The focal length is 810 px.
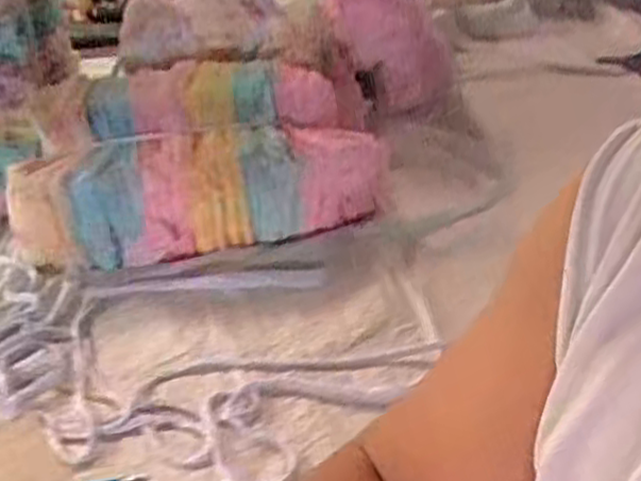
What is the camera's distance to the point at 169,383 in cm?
78.5

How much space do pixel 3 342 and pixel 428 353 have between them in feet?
1.439

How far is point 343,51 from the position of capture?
1.146 metres

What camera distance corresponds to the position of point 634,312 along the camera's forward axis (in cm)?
29.0

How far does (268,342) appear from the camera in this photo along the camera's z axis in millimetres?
829

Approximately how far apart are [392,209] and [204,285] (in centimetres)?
24.7

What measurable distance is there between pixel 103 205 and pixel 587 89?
2.729 feet

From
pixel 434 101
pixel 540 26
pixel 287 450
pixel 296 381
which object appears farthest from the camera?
pixel 540 26

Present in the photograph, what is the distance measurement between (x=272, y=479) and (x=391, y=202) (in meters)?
0.421

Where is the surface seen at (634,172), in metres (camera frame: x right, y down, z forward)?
(0.121, -0.026, 0.306)

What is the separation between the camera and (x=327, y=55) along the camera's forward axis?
1.126 meters

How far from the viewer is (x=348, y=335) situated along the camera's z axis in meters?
0.815

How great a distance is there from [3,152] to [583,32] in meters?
1.007

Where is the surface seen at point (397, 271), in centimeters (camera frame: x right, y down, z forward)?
(8.6, 3.5, 90.2)

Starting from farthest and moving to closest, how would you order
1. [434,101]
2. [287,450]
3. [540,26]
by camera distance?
[540,26], [434,101], [287,450]

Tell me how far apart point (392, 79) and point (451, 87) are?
16.8 cm

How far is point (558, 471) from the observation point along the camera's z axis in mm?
300

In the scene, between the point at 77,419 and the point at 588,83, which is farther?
the point at 588,83

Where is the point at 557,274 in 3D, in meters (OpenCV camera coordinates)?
(0.116, 0.016, 0.392)

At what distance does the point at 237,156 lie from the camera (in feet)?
3.033

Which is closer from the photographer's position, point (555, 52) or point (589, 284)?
point (589, 284)

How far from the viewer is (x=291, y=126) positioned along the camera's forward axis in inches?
37.48
